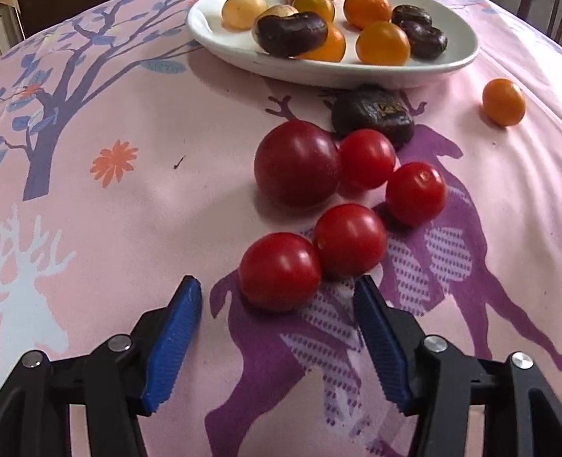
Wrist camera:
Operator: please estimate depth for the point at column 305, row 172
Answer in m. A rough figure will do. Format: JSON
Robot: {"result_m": 0.12}
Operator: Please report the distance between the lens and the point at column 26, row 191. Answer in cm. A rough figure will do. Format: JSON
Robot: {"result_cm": 16}
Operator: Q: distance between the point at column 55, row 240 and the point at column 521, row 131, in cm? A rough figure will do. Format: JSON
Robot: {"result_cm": 32}
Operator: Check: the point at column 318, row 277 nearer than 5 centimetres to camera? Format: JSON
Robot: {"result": false}
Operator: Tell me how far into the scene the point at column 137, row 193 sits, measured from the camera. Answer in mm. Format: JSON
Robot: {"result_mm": 153}
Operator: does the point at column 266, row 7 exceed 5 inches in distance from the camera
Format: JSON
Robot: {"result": true}
